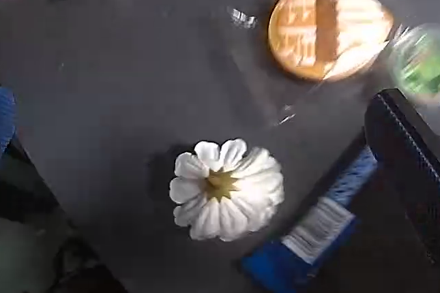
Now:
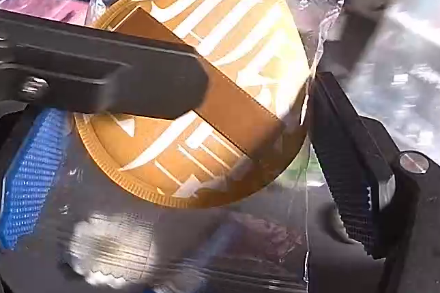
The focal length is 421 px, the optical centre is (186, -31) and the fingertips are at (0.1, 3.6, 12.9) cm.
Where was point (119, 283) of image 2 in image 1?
[235, 237]
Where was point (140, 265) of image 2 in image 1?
[262, 212]
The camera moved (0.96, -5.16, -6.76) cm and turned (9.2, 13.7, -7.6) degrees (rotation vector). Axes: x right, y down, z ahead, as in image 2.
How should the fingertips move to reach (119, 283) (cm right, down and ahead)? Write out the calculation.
Match in image 1: (235, 237)
Lens distortion: too large to triangulate
Estimated depth: about 22.3 cm
Right of the camera: about -4.5 cm
Down from the camera: about 21.3 cm
Offset = (right, down, depth) - fingertips = (-4.5, 21.3, 22.3) - (0.1, 3.6, 12.9) = (-4.6, 17.7, 9.4) cm
Between the fingers? no
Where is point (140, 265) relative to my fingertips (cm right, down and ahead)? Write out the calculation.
Match in image 1: (262, 212)
Lens distortion: too large to triangulate
Estimated depth: about 22.5 cm
Right of the camera: about -3.0 cm
Down from the camera: about 19.5 cm
Offset = (right, down, depth) - fingertips = (-3.0, 19.5, 22.5) - (0.1, 3.6, 12.9) = (-3.1, 15.9, 9.6) cm
Between the fingers? no
